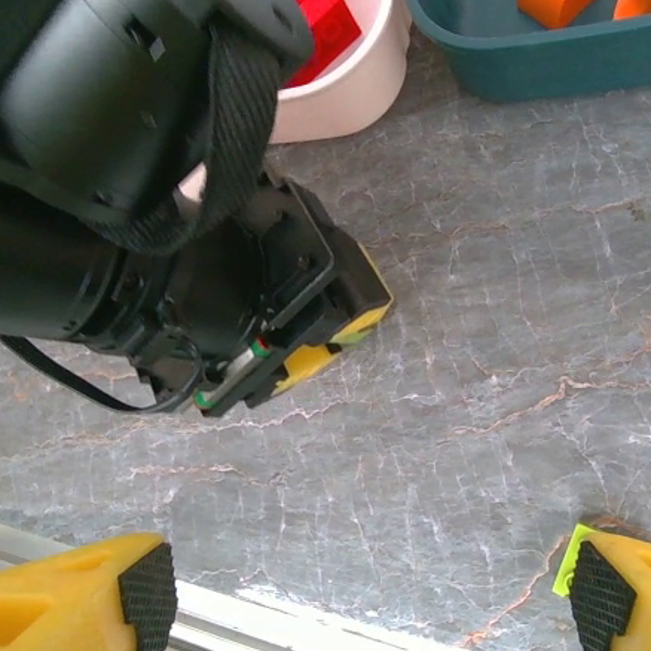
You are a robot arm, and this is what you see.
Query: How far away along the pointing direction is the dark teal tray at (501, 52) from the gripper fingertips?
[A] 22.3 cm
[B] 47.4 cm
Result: A
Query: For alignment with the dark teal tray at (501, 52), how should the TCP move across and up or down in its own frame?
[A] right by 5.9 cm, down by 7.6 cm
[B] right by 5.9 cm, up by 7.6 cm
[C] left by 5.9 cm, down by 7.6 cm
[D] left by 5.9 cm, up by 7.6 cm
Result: B
